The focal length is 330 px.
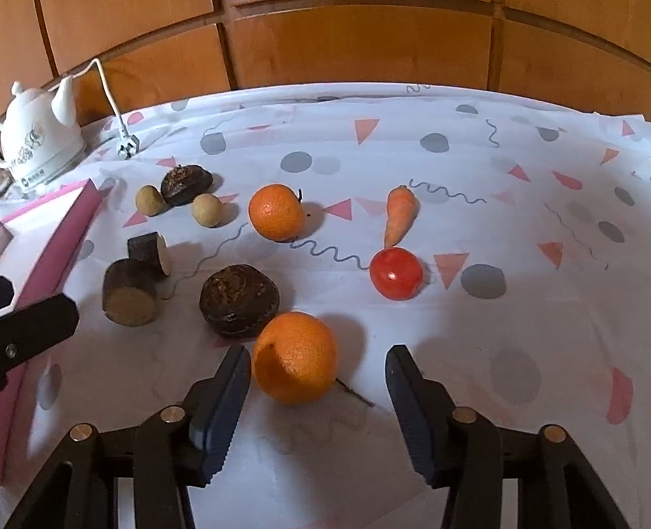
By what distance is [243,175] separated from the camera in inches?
11.44

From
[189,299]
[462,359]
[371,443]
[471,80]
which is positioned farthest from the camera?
[471,80]

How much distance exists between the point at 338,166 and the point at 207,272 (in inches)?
6.08

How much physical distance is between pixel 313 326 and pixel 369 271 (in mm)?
75

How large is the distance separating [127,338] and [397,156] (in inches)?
10.60

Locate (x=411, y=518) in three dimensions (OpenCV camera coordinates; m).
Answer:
(0.035, 0.099, 0.096)

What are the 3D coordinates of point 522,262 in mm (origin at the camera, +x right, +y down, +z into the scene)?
(133, -1, 191)

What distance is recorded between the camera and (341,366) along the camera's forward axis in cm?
15.3

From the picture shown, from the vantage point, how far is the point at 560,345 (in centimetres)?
14.4

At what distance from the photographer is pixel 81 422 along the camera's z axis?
0.403 ft

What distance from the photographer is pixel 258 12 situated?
1.124 ft

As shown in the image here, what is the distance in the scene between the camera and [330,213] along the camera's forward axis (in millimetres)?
243

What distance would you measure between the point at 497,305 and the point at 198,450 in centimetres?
16.8

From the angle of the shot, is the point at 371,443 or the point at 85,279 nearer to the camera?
the point at 371,443

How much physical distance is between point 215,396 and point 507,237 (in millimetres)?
215

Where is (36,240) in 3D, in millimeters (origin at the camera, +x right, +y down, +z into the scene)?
(-315, -26, 250)

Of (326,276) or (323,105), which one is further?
(323,105)

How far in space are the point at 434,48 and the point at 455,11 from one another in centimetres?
6.7

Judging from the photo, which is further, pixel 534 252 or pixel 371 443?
pixel 534 252

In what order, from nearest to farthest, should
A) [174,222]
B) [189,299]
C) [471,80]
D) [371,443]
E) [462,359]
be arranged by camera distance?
[371,443], [462,359], [189,299], [174,222], [471,80]

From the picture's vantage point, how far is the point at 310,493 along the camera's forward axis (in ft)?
0.354

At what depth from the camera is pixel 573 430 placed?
4.33 inches

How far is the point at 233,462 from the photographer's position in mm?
118
